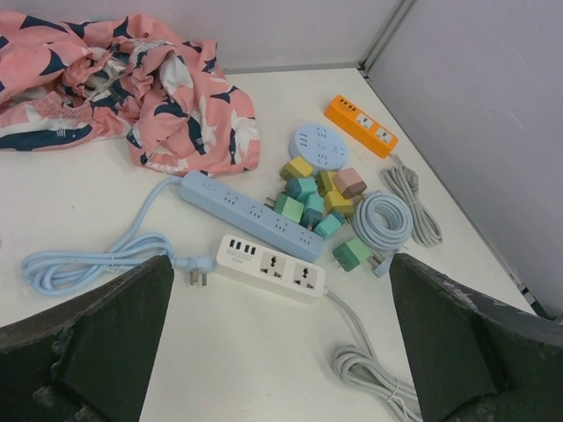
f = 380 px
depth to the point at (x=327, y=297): 56.8 cm.
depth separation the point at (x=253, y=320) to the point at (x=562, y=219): 19.8 cm.
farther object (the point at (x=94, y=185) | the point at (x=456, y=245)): The point at (x=456, y=245).
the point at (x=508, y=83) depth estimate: 72.7 cm.
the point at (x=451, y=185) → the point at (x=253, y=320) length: 60.6 cm.
